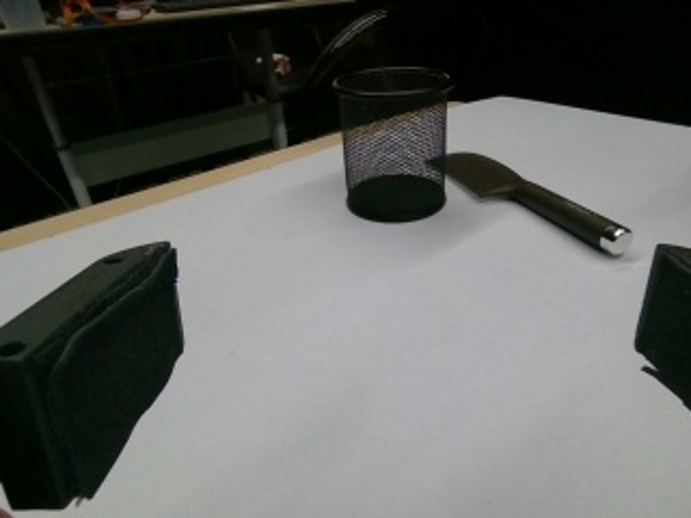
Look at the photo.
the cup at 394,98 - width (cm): 7.6
